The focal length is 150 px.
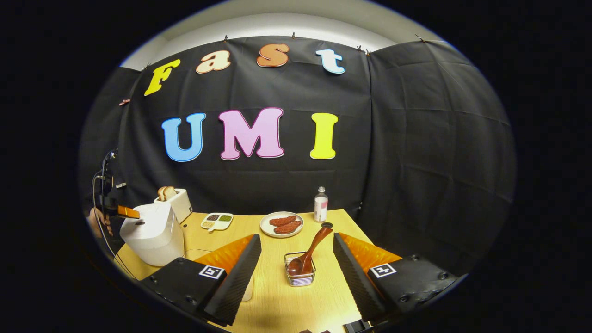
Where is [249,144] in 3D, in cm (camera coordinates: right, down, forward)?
(-25.0, -15.4, 75.4)

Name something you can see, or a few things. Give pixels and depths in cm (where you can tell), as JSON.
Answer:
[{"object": "chopstick holder", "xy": [300, 273], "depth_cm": 27.8}, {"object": "wooden spoon", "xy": [309, 251], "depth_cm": 32.7}, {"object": "rice cooker", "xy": [151, 231]}]

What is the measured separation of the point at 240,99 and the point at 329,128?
1.795 ft

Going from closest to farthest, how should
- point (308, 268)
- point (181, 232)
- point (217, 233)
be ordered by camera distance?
1. point (308, 268)
2. point (181, 232)
3. point (217, 233)

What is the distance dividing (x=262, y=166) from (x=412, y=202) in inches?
35.20

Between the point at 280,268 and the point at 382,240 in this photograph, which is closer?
the point at 280,268

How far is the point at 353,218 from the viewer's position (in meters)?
0.99

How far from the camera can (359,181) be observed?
3.108 ft

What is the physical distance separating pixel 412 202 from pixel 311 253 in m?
0.70

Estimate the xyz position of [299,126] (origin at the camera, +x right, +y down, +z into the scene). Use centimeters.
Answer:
(1.7, -27.7, 79.2)

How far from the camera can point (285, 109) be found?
2.481ft

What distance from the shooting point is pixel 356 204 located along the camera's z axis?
3.191 feet

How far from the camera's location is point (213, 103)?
0.65m

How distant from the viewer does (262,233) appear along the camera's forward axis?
570mm

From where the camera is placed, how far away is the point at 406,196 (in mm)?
677

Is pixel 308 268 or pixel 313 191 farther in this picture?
pixel 313 191

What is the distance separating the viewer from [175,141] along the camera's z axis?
62.6 cm

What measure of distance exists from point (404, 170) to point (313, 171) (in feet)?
1.83
